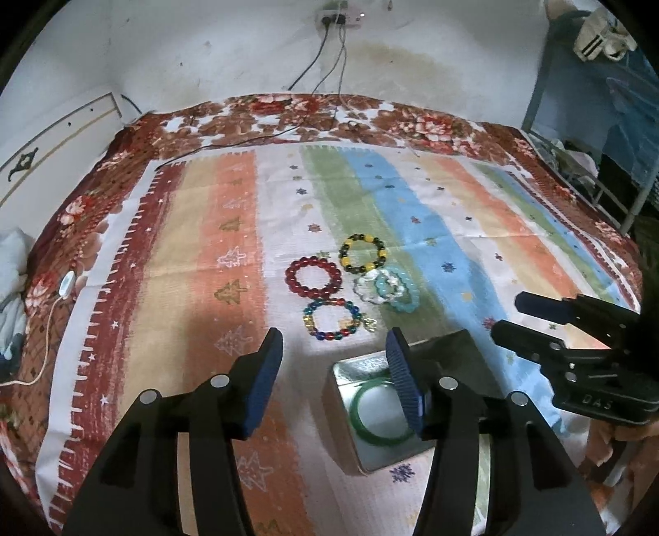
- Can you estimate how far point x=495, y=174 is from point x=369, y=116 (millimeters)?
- 532mm.
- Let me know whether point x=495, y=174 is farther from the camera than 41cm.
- Yes.
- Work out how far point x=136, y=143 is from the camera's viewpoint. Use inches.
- 22.8in.
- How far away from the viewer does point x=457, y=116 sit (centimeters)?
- 96.6cm.
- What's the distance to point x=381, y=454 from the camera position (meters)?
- 0.190m.
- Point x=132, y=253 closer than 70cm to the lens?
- Yes.
